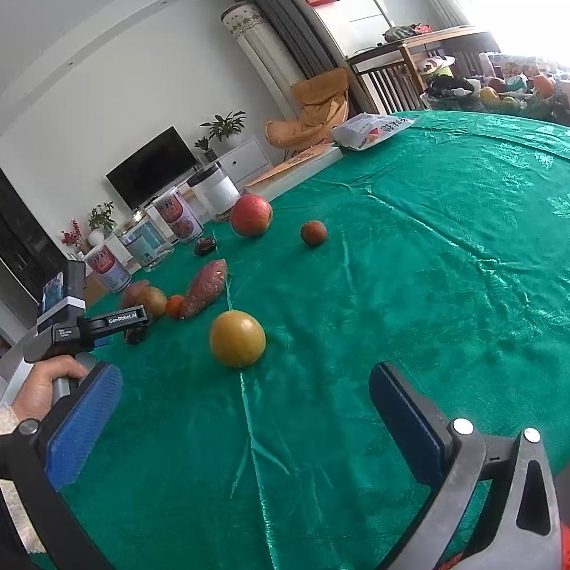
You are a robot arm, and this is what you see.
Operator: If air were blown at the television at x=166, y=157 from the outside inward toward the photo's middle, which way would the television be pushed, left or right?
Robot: Right
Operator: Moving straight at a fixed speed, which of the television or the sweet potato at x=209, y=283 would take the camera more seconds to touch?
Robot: The television
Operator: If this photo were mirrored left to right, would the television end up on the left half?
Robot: No
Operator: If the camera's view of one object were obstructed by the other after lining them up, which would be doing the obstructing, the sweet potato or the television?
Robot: The sweet potato
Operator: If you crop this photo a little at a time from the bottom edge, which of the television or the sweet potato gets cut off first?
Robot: The sweet potato
